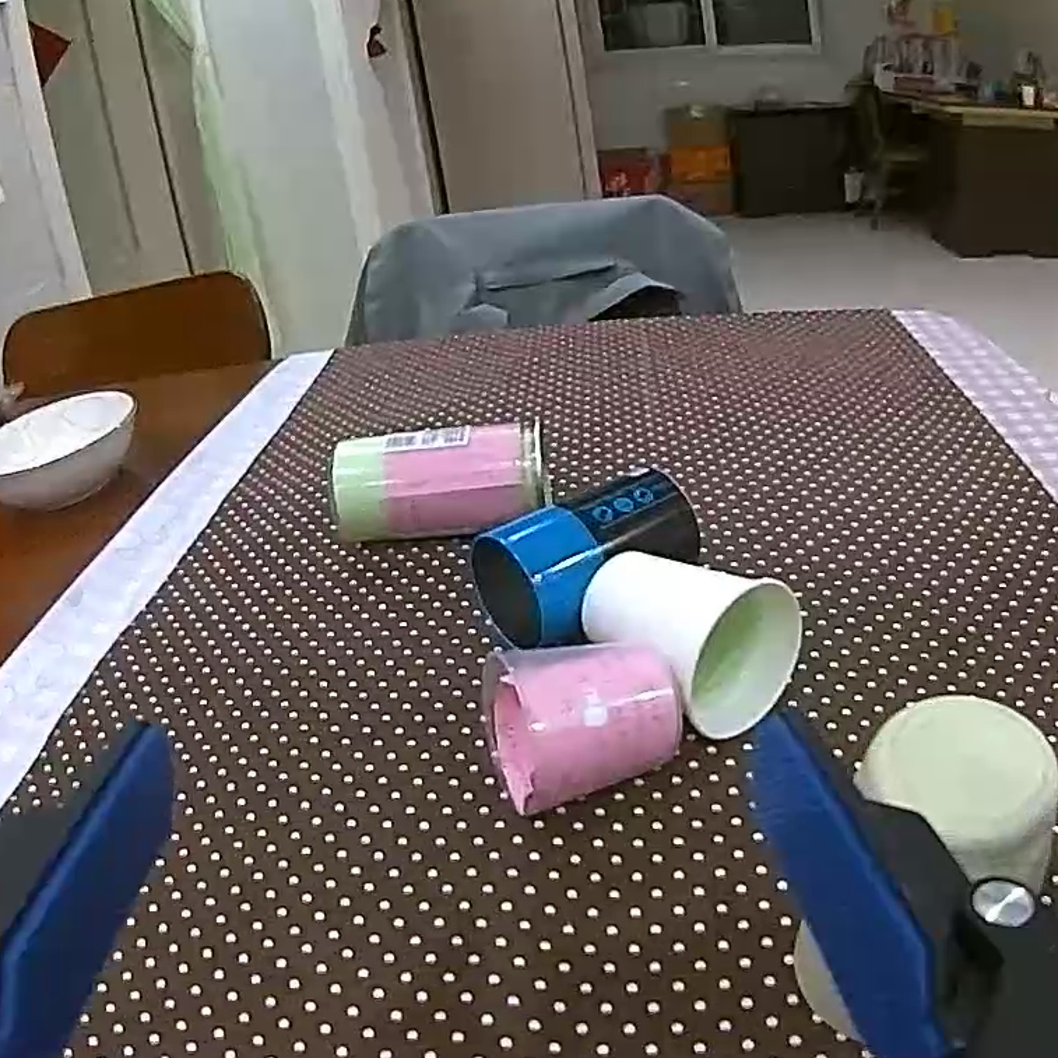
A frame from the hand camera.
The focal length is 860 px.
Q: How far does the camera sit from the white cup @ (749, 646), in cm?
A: ~37.7 cm
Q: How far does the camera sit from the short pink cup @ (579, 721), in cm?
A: ~31.7 cm
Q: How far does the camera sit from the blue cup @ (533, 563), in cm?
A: ~40.5 cm
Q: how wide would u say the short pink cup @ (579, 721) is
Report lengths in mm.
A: ~58 mm
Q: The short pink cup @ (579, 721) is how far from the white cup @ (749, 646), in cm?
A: ~10.8 cm
